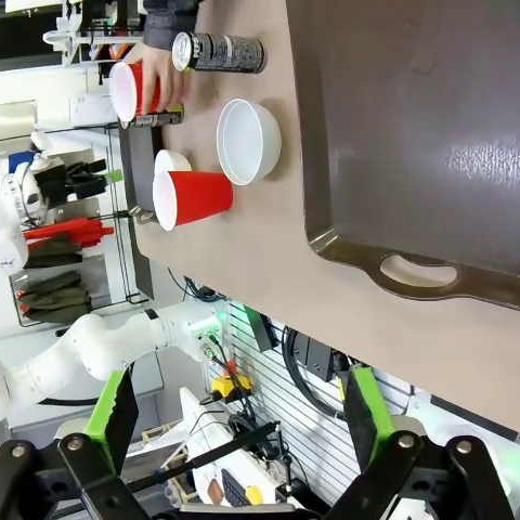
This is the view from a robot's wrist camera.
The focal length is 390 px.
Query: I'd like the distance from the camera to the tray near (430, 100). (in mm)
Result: 289 mm
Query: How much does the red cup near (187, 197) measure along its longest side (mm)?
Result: 129 mm
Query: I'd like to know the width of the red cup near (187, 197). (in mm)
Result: 77 mm
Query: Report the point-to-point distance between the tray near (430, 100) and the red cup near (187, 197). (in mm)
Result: 370 mm
